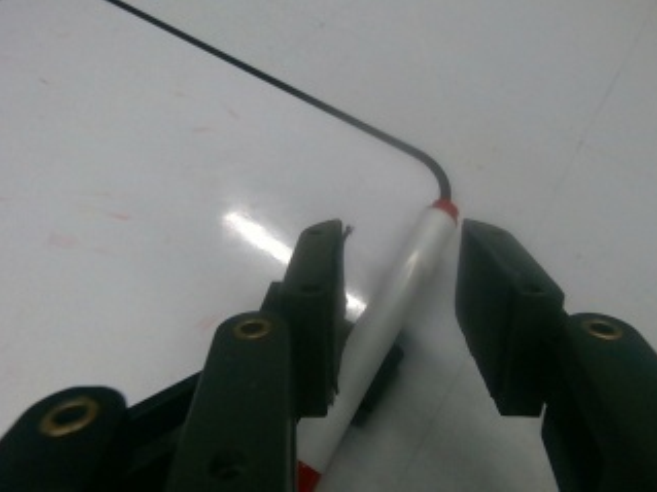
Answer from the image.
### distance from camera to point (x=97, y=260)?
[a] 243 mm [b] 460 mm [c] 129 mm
[c]

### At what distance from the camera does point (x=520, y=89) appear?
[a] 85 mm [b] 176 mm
[b]

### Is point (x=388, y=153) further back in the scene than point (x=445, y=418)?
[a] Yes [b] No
[a]

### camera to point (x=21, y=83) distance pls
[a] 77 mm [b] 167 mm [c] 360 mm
[b]

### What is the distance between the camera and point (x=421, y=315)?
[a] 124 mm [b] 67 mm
[a]

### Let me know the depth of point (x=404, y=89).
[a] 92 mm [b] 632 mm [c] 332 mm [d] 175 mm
[d]

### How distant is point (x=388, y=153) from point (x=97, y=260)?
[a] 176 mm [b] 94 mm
[b]

